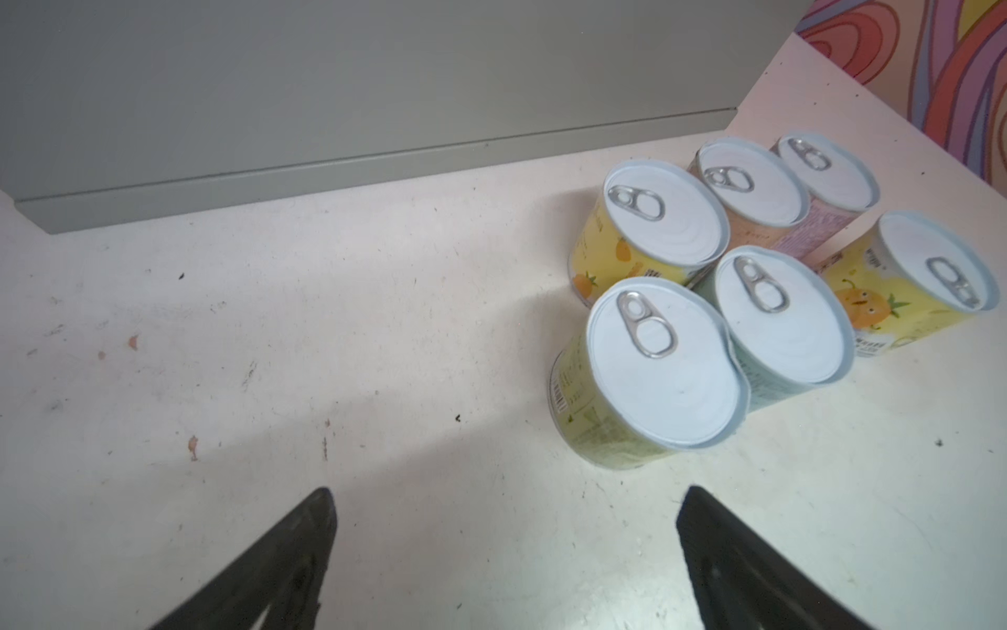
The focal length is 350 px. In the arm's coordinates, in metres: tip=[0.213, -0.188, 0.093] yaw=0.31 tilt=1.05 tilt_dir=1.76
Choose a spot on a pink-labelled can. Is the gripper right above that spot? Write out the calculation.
Pink-labelled can: at (841, 182)
Spot straight below the gripper: (468, 529)
Offset right in the image: about 0.245 m
Offset up in the image: about 0.191 m
Image right, in the arm's axes = (cos(yaw), sin(yaw)) = (cos(0.31), sin(0.31)) = (0.952, 0.305)
Image up, in the arm's axes = (-sin(yaw), cos(yaw)) = (-0.305, 0.952)
Move = offset right * image right + offset up * image up = 0.245 * (0.952, 0.305) + 0.191 * (-0.305, 0.952) = (0.175, 0.257) m
New position = tip + move = (0.213, -0.188) + (0.175, 0.257) = (0.388, 0.069) m
Length of the move = sqrt(0.175^2 + 0.257^2) = 0.311 m
Lined up (within 0.02 m)? 0.311 >= 0.02, so no
